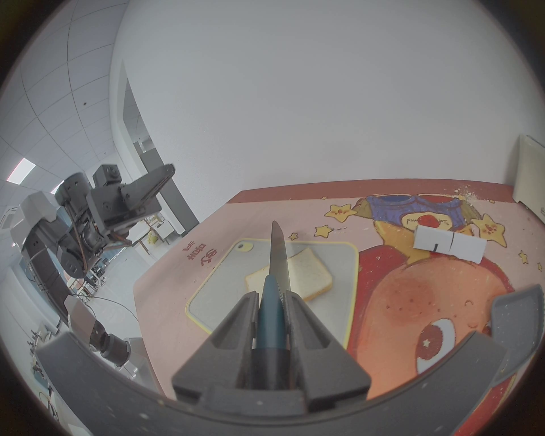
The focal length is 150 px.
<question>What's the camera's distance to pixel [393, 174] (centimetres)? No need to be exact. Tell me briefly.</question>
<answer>Pixel [393, 174] has a depth from the camera of 31 centimetres.</answer>
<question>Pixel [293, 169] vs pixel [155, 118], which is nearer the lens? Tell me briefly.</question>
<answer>Looking at pixel [293, 169] and pixel [155, 118], the camera sits closer to pixel [293, 169].</answer>
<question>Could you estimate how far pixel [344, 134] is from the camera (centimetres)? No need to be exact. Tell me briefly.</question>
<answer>The range from the camera to pixel [344, 134] is 32 centimetres.</answer>
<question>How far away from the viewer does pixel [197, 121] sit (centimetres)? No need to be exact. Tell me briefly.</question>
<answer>The distance from the camera to pixel [197, 121] is 46 centimetres.</answer>
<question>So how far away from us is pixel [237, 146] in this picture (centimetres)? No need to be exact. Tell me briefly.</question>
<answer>Along the camera's viewing axis, pixel [237, 146] is 46 centimetres out.</answer>
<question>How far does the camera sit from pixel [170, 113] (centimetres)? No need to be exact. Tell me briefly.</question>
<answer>Along the camera's viewing axis, pixel [170, 113] is 49 centimetres out.</answer>
